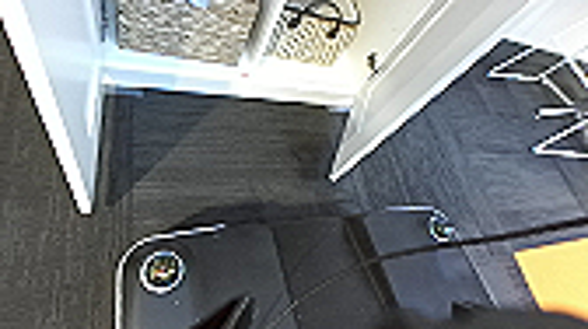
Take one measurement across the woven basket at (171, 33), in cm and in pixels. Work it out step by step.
Physical size ≈ 30.1 cm
Edge pixels: (120, 33), (246, 33)
Size in the image = 246 - 120 = 126 px
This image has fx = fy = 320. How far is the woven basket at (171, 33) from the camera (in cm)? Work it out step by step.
Distance from the camera = focal length × physical size / size in the image = 320 × 30.1 / 126 = 76.4 cm
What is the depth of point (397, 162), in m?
1.142
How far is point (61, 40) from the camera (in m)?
0.371
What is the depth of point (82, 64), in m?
0.502
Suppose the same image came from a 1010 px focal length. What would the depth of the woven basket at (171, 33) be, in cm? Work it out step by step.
Distance from the camera = focal length × physical size / size in the image = 1010 × 30.1 / 126 = 241.3 cm
